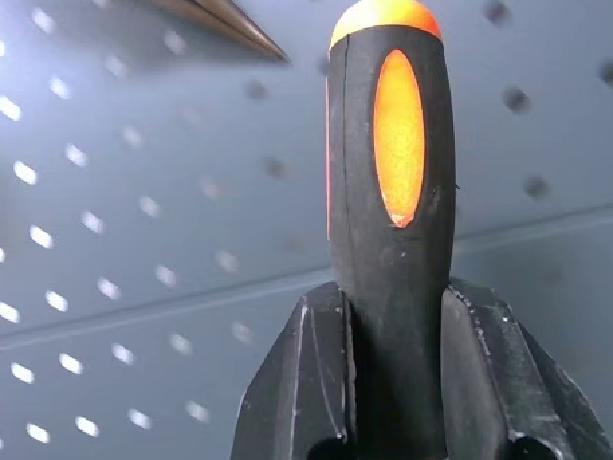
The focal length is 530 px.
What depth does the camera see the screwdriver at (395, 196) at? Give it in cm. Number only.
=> 8.6
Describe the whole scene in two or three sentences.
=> A pair of dark, scuffed gripper fingers holds a black tool handle with an orange end and an orange oval inset. Behind it is a blurry grey-blue panel with rows of holes, some showing bright and others dark. A brownish object tapering to a point reaches in from the top left.
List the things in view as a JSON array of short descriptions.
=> ["black and orange tool handle", "dark gripper fingers", "brownish pointed object", "grey-blue perforated panel"]
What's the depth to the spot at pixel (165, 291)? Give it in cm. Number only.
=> 18.3
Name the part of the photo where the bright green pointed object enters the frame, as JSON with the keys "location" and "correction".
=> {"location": "top left", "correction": "The pointed object is brownish, not bright green."}
